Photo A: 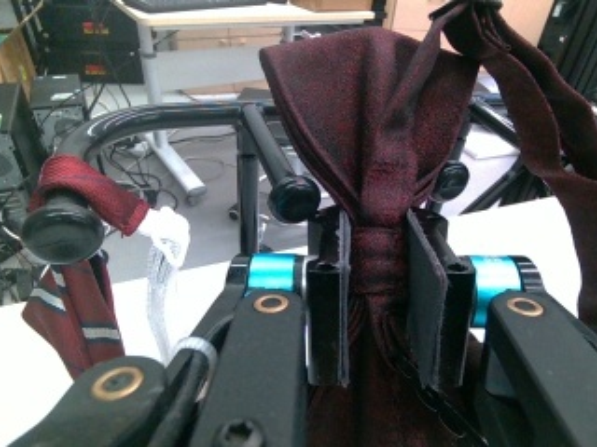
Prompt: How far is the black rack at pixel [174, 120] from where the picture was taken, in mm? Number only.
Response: 123

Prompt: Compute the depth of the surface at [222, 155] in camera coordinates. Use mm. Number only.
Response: 1819

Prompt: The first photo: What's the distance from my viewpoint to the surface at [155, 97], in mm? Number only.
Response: 1580

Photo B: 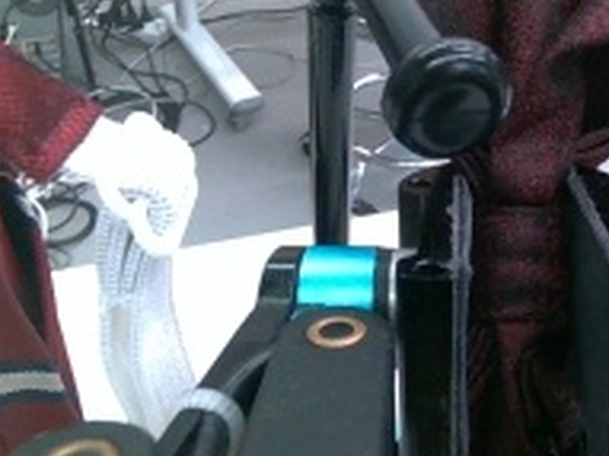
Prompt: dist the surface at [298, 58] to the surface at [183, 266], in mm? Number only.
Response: 1462

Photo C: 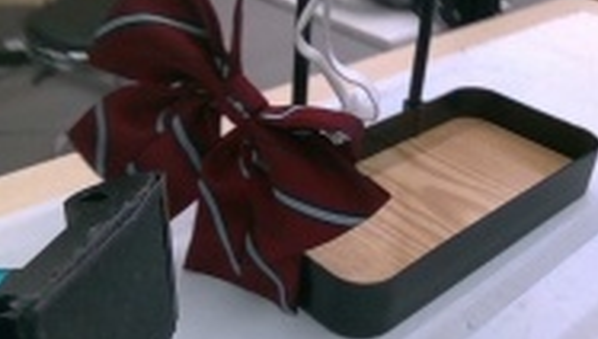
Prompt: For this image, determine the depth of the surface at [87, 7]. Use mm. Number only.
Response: 1297

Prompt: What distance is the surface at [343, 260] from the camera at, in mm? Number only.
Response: 314

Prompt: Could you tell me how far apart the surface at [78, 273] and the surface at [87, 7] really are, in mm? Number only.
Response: 1308

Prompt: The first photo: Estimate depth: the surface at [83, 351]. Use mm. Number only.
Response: 133

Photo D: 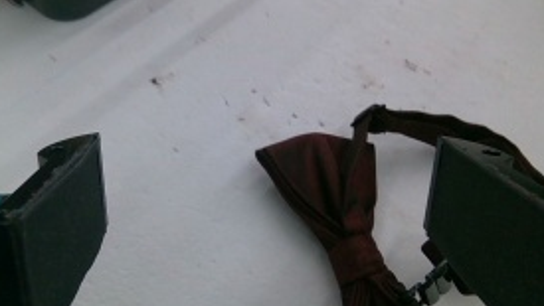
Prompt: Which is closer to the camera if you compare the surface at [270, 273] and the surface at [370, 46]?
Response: surface at [270, 273]

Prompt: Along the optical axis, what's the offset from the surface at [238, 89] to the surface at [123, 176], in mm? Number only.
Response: -38

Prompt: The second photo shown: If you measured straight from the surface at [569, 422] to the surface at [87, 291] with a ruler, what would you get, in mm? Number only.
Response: 272

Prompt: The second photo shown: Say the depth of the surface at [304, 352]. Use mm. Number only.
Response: 66

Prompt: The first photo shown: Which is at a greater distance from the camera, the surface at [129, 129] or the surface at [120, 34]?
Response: surface at [120, 34]

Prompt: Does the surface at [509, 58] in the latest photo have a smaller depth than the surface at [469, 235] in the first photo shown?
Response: Yes

